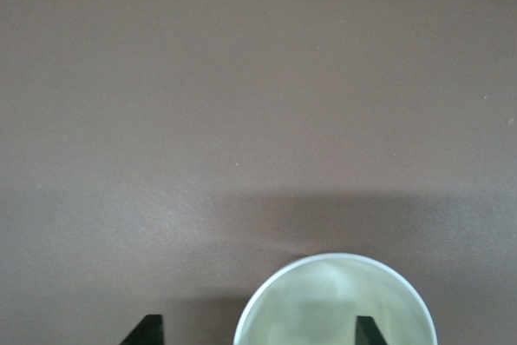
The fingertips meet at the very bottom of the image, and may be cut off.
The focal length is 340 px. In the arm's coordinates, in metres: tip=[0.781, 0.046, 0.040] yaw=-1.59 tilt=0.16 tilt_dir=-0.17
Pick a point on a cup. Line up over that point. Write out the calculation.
Cup: at (293, 341)
Spot straight below the gripper: (261, 318)
Error right in the picture ≈ 0.019 m
Error up in the picture ≈ -0.015 m
Picture right, in the arm's axes = (cos(yaw), sin(yaw)) = (cos(-1.59), sin(-1.59)) = (-0.019, -1.000)
Picture up, in the arm's axes = (-sin(yaw), cos(yaw)) = (1.000, -0.019)
Move = error right × picture right + error up × picture up = 0.019 × (-0.019, -1.000) + (-0.015) × (1.000, -0.019) = (-0.015, -0.019) m
New position = tip + move = (0.781, 0.046) + (-0.015, -0.019) = (0.766, 0.027) m
Distance to move = √((-0.015)² + (-0.019)²) = 0.024 m
Lined up to begin with (within 0.02 m)? 0.024 ≥ 0.02, so no
